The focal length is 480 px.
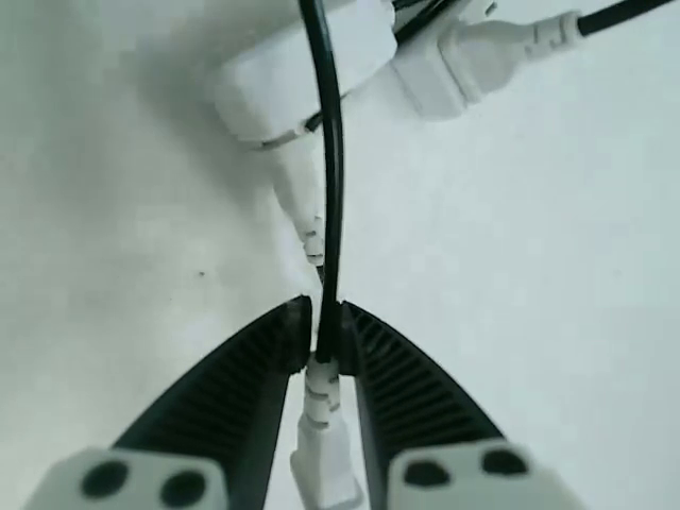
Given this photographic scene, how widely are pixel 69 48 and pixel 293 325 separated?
0.309 ft

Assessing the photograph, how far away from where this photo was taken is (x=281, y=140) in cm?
13.8

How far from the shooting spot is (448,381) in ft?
0.325

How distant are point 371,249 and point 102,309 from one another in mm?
94

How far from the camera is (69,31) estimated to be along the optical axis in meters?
0.127

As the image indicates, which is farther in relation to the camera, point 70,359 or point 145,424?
point 70,359

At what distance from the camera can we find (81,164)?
0.437ft

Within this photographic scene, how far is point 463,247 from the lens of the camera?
0.206m

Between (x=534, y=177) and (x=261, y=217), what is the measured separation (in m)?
0.133

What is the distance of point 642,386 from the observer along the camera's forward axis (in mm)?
291

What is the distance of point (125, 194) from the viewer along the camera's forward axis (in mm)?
140

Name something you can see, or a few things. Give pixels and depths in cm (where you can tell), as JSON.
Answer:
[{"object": "white plug", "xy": [320, 458]}, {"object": "black cable", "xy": [332, 159]}, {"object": "white socket block", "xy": [303, 74], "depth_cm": 13.4}]

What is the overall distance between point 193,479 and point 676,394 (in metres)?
0.349

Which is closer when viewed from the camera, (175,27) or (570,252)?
(175,27)

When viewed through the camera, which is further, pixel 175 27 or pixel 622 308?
pixel 622 308

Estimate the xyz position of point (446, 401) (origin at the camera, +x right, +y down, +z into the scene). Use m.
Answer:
(0.022, 0.030, 0.094)

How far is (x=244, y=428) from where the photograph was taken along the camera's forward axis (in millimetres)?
89

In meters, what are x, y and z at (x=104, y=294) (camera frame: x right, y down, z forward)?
(-0.067, 0.013, 0.141)
